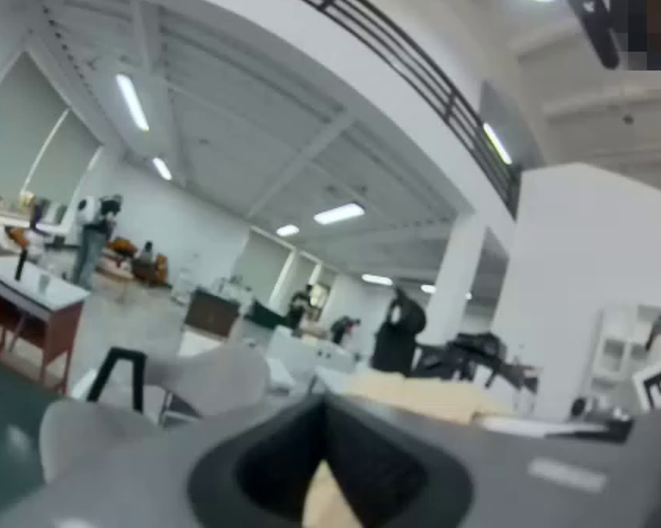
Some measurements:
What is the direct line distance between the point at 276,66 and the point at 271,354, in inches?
154.6 in
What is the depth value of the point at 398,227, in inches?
146.1 in
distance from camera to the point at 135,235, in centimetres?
442.0 cm
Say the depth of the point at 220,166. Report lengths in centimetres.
399.1 cm
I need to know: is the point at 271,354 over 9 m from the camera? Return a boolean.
false
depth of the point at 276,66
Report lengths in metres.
1.617 m
